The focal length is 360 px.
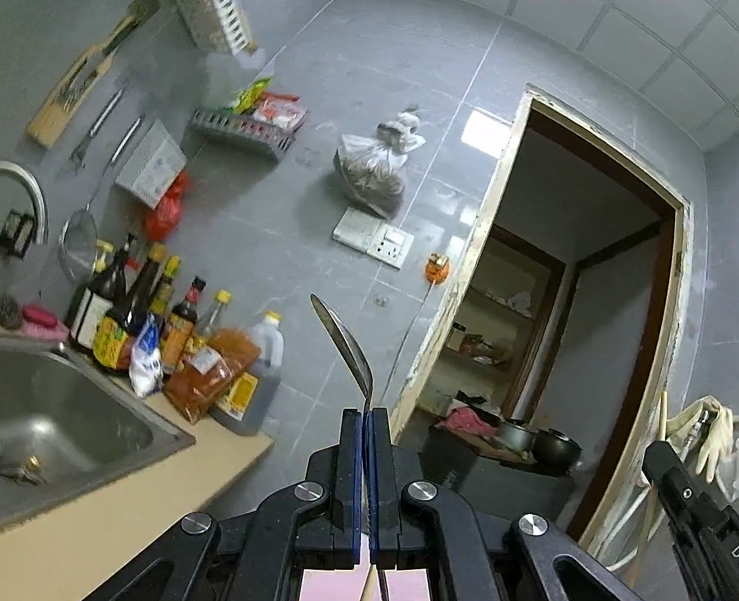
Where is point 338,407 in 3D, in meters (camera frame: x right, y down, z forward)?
(-0.067, 0.232, 0.759)

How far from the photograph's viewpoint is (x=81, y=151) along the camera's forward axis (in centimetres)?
47.6

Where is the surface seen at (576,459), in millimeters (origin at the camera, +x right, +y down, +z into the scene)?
(820, 606, 1147)

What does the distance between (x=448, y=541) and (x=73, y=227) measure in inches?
31.19

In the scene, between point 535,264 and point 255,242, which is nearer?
point 255,242

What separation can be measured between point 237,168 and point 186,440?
0.67 meters

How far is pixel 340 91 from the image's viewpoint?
891mm

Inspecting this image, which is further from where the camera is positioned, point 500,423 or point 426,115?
point 500,423

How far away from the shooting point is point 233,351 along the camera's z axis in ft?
2.17

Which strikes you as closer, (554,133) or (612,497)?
(612,497)

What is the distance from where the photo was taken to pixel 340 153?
748mm

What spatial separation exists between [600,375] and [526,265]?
1.05m

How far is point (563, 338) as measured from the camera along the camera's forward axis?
72.40 inches

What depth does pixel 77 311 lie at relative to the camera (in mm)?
549

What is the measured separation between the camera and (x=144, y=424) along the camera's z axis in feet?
1.51

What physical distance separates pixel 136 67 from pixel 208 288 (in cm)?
53.6

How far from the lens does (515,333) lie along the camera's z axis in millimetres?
2175
